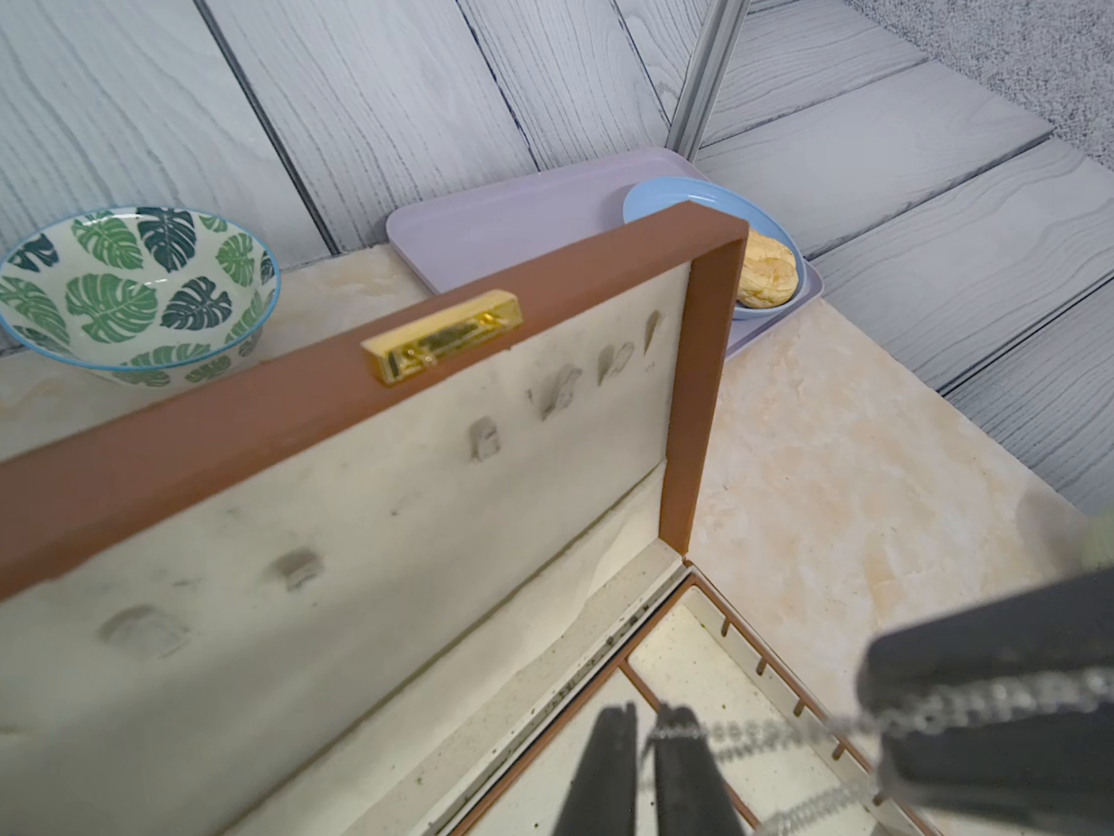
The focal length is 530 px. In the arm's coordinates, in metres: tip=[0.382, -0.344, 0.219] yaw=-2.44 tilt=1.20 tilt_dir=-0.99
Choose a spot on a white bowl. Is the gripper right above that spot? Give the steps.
White bowl: at (135, 294)
Spot straight below the gripper: (518, 816)
Offset right in the picture ≈ -0.256 m
Offset up in the picture ≈ 0.237 m
Picture right, in the arm's axes = (cos(yaw), sin(yaw)) = (cos(-2.44), sin(-2.44)) = (-0.764, -0.645)
Picture up, in the arm's axes = (-sin(yaw), cos(yaw)) = (0.645, -0.764)
Move = offset right × picture right + offset up × picture up = -0.256 × (-0.764, -0.645) + 0.237 × (0.645, -0.764) = (0.348, -0.016) m
Target = tip + move = (0.382, -0.344) + (0.348, -0.016) = (0.730, -0.360) m
Distance to move = √(0.348² + (-0.016)²) = 0.348 m
Lined up (within 0.02 m)? 0.348 ≥ 0.02, so no
